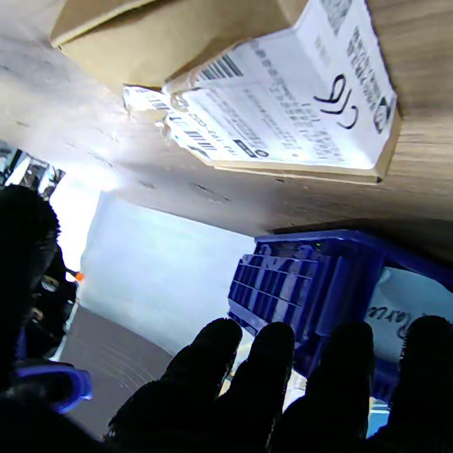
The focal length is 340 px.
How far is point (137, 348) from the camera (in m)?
0.883
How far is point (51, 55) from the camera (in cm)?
22.9
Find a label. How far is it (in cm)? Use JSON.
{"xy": [282, 100], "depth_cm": 11.6}
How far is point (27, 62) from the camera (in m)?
0.259
